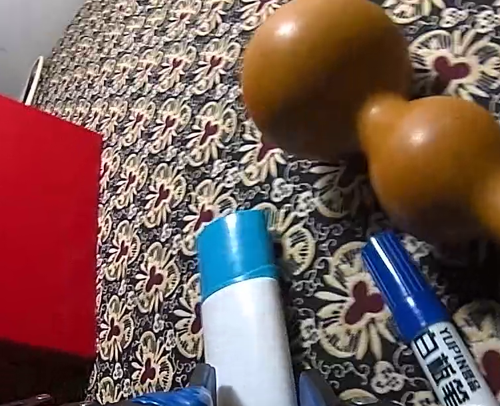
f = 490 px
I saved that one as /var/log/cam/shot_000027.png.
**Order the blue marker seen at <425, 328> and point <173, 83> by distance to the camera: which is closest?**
The blue marker seen at <425, 328>

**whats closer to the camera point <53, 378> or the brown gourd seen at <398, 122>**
The brown gourd seen at <398, 122>

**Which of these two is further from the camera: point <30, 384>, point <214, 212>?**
Point <30, 384>

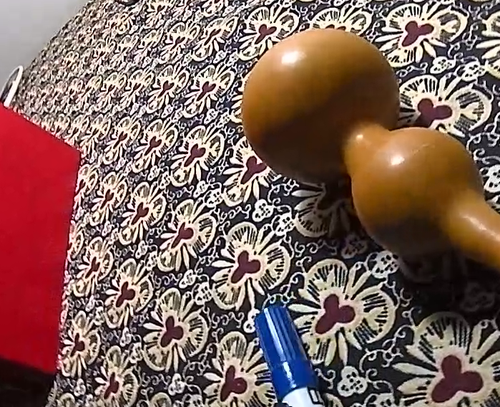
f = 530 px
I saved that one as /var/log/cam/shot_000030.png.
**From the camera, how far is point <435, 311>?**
Approximately 15.5 centimetres

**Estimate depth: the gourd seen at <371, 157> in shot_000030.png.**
Approximately 15.5 centimetres

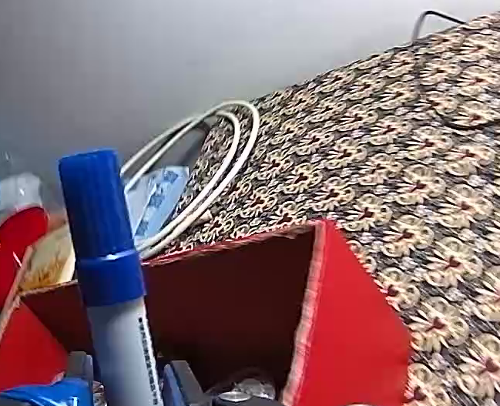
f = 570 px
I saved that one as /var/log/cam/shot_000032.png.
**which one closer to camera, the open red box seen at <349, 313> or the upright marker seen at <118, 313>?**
The upright marker

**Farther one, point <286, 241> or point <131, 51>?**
Point <131, 51>

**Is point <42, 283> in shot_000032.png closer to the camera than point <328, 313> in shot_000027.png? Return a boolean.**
False

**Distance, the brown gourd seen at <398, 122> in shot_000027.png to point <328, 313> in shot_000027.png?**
Approximately 7.2 centimetres

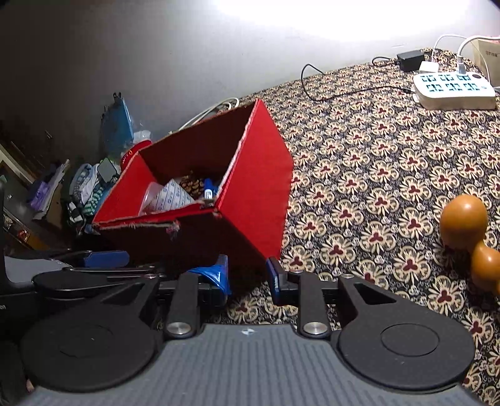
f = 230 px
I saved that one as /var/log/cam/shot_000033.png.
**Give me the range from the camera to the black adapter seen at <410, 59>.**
Approximately 34.7 centimetres

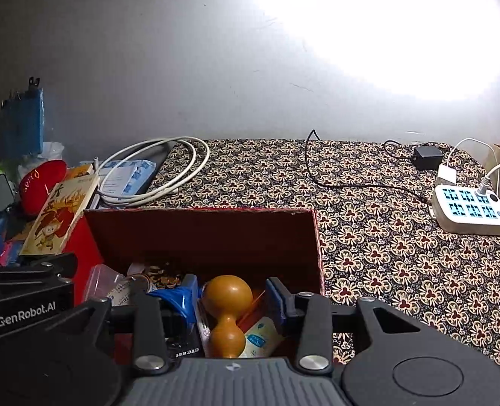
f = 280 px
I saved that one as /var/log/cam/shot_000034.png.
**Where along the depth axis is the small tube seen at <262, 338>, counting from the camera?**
Approximately 28.9 centimetres

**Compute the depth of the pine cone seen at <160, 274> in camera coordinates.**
Approximately 34.2 centimetres

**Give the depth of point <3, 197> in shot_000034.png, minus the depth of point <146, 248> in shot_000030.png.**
18.5 centimetres

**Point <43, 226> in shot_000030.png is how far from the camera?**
Approximately 35.0 centimetres

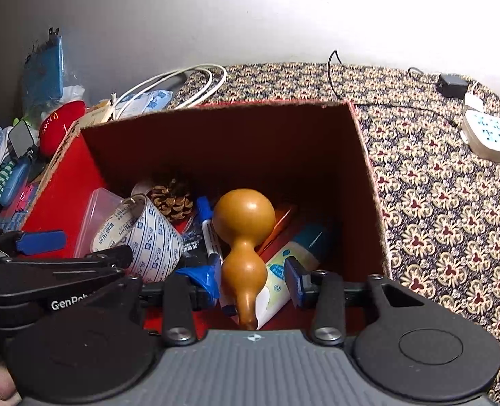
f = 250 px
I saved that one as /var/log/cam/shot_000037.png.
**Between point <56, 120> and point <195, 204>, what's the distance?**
Approximately 49.2 centimetres

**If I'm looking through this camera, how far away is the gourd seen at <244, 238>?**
Approximately 21.6 centimetres

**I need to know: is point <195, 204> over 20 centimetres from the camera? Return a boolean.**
True

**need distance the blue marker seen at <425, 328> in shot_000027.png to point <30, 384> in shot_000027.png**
Approximately 27.8 centimetres

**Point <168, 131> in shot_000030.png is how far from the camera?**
Approximately 32.8 centimetres

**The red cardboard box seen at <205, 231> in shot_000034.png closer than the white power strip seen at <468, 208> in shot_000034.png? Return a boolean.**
True

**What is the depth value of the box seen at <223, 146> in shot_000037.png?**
Approximately 23.9 centimetres

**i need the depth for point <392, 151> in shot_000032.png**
Approximately 50.6 centimetres

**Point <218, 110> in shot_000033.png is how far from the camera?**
Approximately 70.8 centimetres

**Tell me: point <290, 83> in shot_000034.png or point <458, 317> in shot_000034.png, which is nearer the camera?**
Point <458, 317> in shot_000034.png

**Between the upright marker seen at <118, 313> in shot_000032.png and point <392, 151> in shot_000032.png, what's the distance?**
Approximately 42.7 centimetres

